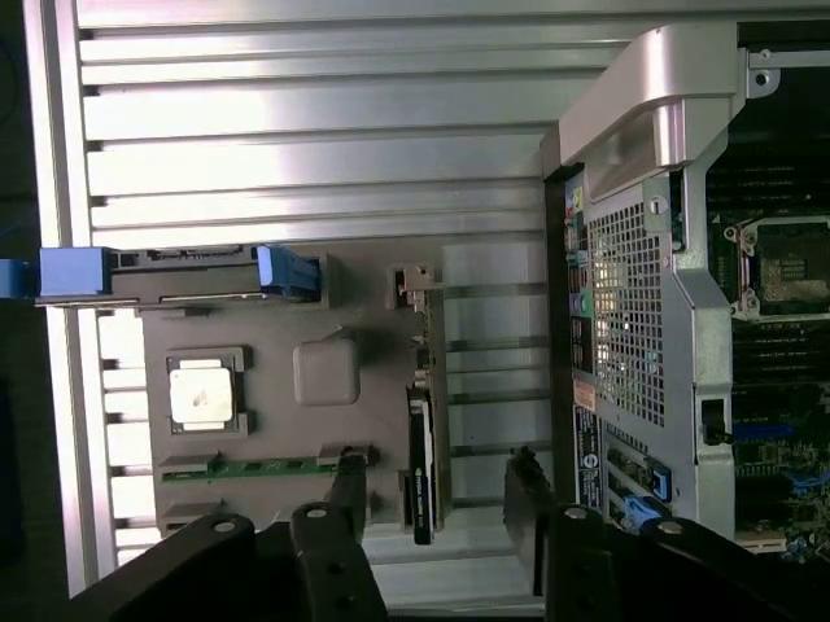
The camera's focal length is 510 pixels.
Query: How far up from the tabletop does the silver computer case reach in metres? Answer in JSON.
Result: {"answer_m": 0.168}
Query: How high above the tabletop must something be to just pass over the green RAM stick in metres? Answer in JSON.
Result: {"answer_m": 0.031}
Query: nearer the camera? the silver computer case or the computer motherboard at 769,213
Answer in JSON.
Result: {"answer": "silver computer case"}
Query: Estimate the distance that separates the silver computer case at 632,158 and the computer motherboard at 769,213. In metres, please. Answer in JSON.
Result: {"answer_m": 0.163}
